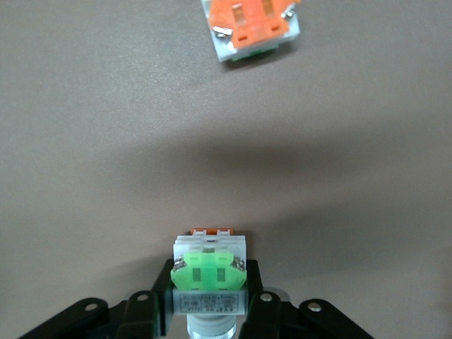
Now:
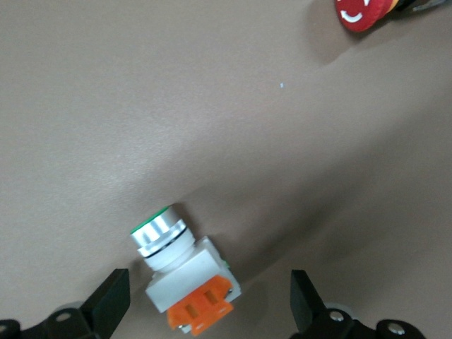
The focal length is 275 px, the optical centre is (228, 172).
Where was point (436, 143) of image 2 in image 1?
out of view
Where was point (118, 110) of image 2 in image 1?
out of view
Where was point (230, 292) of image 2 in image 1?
[289, 20]
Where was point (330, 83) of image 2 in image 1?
out of view
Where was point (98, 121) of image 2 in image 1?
out of view
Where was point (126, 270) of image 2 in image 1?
on the gripper
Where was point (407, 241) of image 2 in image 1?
out of view
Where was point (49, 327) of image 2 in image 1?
on the gripper
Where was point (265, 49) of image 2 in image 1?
out of view
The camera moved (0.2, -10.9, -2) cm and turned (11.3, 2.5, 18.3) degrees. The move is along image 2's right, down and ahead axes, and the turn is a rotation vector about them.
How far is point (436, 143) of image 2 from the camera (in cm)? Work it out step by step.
Match in image 1: out of view, so can't triangulate
Depth by eye ≈ 17.7 cm
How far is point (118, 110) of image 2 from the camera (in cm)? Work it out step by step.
Match in image 1: out of view, so can't triangulate
Depth by eye ≈ 15.8 cm
